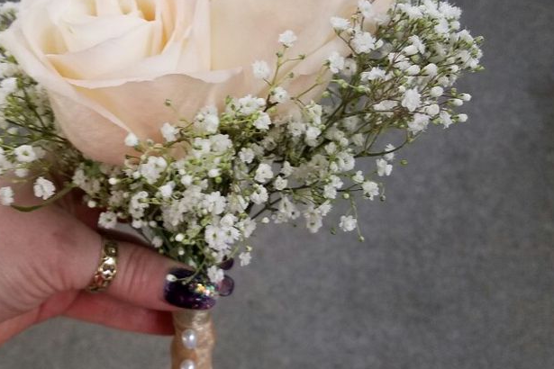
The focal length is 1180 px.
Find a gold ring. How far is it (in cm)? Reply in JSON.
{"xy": [104, 267], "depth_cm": 43.3}
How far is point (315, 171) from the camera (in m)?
0.379
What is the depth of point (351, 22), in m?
0.359
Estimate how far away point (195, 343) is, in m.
0.448
